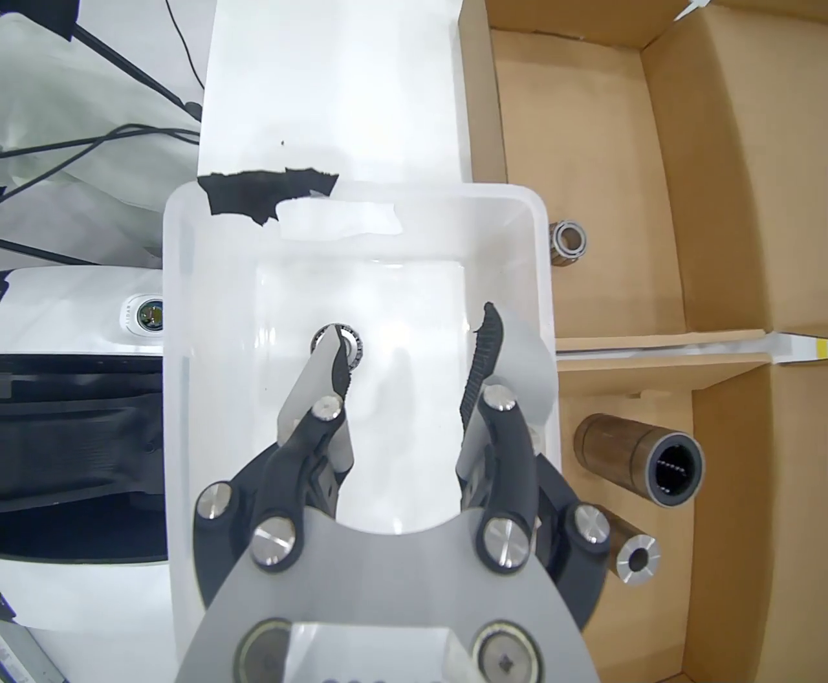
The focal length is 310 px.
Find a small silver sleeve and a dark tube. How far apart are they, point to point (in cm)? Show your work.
Small silver sleeve: pixel (636, 555), depth ≈ 20.4 cm
Dark tube: pixel (636, 462), depth ≈ 19.2 cm
Gap across the image ≈ 7.6 cm
Depth gap = 20.4 − 19.2 = 1.2 cm
Straight-line distance = √(gap across the image² + depth gap²) = √(7.6² + 1.2²) = 7.7 cm
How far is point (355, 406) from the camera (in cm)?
24.0
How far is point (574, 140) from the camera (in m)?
0.272
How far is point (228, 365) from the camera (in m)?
0.228
